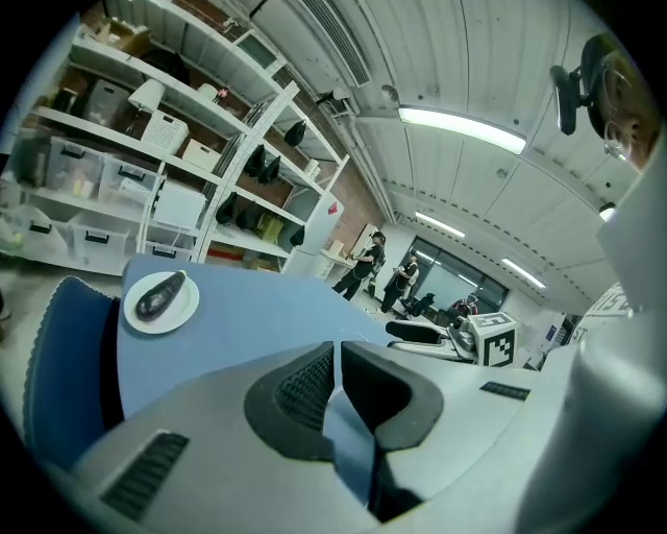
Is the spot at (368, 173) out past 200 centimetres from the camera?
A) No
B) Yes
B
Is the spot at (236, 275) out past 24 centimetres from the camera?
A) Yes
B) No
A
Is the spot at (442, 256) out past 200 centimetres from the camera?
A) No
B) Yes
B
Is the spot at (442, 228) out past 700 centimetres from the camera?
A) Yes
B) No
B
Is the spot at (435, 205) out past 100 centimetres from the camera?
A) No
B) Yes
B
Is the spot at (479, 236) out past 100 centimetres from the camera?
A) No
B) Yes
B
